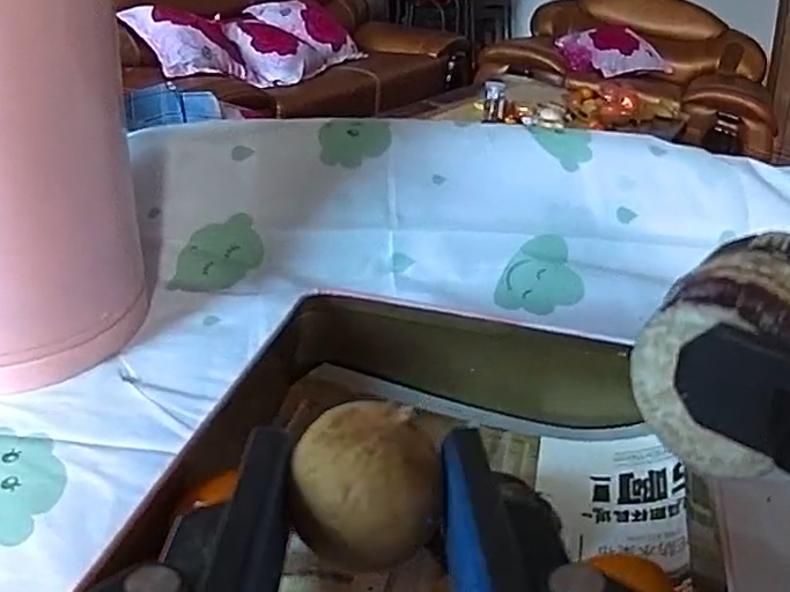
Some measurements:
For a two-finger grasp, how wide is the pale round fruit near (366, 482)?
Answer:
Just about 23 mm.
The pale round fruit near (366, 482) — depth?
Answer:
It's about 102 mm away.
